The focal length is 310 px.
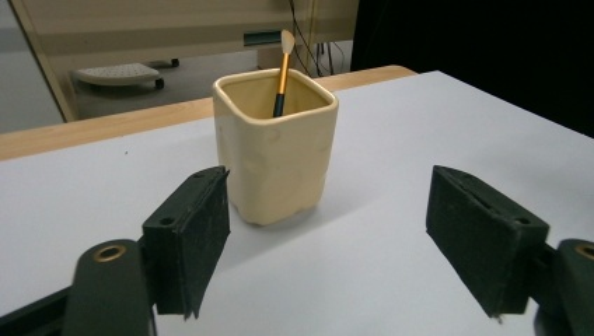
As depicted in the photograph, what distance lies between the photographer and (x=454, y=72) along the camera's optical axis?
4.272 ft

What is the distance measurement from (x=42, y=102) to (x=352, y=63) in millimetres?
1379

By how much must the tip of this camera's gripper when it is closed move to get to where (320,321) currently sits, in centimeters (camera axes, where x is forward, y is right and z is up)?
(9.6, 0.6, -9.8)

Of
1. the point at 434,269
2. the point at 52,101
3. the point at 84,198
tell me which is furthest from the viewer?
the point at 52,101

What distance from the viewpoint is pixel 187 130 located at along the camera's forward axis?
1.247ft

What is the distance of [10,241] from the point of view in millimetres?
238

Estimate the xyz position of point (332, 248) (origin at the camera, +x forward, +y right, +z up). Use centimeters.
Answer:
(25.9, 3.0, -6.8)

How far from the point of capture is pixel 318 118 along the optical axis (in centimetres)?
22.0

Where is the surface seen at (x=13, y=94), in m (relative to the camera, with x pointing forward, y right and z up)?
(1.068, -1.004, 0.261)

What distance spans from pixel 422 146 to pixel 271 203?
24.5cm

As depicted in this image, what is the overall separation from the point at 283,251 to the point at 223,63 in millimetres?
2121

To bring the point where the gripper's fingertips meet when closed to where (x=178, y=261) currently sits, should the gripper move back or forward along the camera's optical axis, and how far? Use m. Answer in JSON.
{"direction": "back", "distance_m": 0.045}

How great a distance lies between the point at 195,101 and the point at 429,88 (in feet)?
1.346

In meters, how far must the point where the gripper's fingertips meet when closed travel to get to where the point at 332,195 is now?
0.200

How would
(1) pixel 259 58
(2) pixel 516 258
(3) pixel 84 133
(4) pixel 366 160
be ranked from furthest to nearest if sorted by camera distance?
(1) pixel 259 58, (3) pixel 84 133, (4) pixel 366 160, (2) pixel 516 258

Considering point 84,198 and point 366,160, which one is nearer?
point 84,198

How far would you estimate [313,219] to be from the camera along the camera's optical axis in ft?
0.929

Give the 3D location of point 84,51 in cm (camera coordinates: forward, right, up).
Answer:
(114.8, -81.0, 44.7)

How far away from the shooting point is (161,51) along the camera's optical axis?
4.248 feet

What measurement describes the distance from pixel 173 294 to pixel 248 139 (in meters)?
0.145

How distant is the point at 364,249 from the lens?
26.0 cm

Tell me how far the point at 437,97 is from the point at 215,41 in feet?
3.792

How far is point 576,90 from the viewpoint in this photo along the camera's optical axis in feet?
3.100

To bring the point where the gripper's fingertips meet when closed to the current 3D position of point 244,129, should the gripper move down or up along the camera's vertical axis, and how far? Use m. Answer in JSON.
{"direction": "up", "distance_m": 0.034}

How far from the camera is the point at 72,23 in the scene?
1081mm

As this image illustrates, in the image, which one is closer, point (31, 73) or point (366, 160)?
point (366, 160)

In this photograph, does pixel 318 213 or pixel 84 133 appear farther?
pixel 84 133
